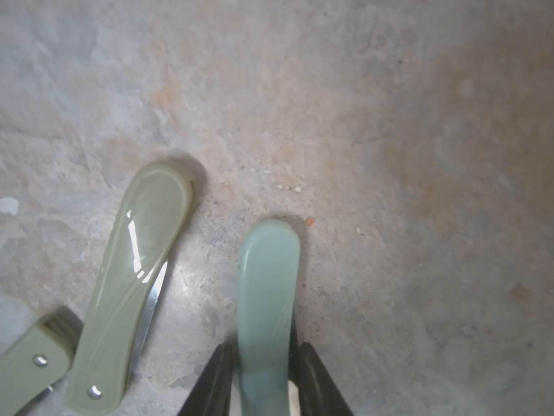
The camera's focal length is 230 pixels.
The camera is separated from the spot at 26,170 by 0.09 m.
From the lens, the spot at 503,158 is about 0.10 m away.
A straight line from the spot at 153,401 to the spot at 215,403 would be 0.06 m long.
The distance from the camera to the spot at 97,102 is 0.09 m.
